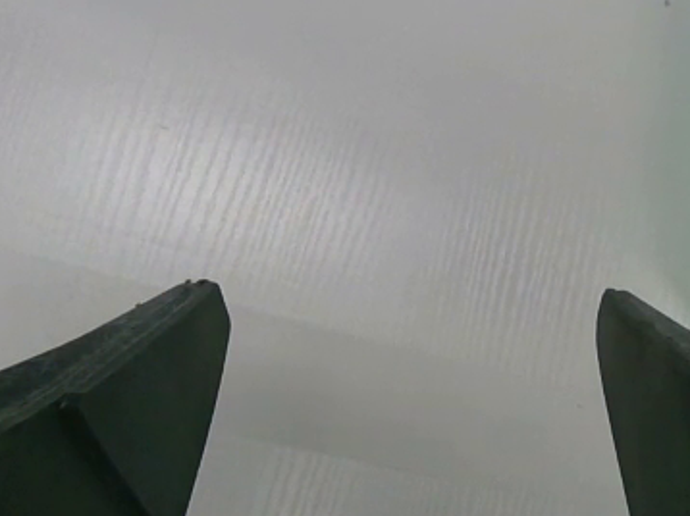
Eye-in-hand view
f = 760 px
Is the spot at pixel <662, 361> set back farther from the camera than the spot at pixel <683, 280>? Nope.
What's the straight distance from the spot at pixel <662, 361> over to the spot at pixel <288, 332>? Approx. 0.218 meters.
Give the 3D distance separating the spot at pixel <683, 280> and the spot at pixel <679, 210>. Approx. 0.032 meters.
